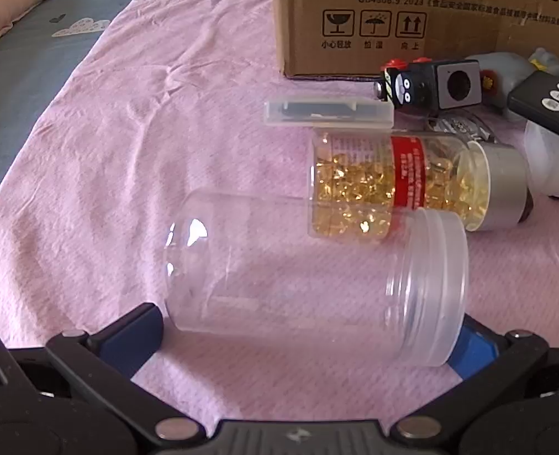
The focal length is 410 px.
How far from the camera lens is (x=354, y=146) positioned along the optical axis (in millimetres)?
152

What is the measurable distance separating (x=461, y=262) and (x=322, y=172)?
63mm

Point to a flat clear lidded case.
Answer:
(328, 114)

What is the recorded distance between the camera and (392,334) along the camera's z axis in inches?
4.82

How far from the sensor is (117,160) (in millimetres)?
222

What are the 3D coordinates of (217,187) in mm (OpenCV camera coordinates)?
(-31, -20, 205)

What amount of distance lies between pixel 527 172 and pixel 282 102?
0.493 ft

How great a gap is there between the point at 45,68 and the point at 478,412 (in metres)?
0.63

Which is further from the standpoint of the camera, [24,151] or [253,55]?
[253,55]

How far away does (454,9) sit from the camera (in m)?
0.22

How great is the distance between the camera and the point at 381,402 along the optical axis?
132mm

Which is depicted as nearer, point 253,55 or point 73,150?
point 73,150

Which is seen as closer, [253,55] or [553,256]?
[553,256]

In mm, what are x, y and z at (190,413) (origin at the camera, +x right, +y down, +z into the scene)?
(-31, 65, 130)

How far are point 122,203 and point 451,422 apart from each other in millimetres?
182

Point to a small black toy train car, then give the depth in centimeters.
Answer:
(430, 88), 20.9 centimeters

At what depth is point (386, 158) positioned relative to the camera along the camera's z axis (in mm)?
150

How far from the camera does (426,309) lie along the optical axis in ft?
0.38

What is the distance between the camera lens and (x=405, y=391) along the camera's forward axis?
0.13 meters

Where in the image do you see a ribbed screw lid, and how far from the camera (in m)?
(442, 288), 0.113 m
